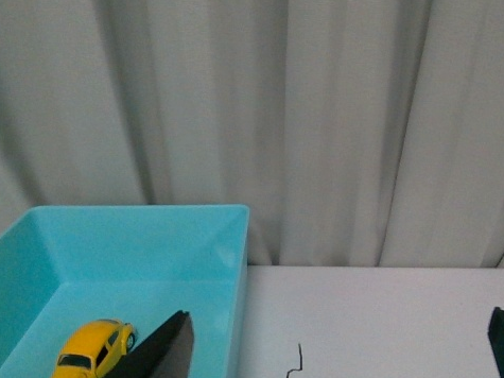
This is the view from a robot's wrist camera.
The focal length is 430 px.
Prompt: Side offset from my fingertips to the yellow beetle toy near (84, 366)? No need to be exact. Write numbers in words.
Response: nineteen centimetres left

Prompt: How much more forward travel do the fingers need to be level with the yellow beetle toy near (84, 366)? No need to be exact. Write numbers in words.
Response: seventeen centimetres

Prompt: Looking at the wrist feed, should the fingers be moved up or down to point at the yellow beetle toy near (84, 366)?
Response: down

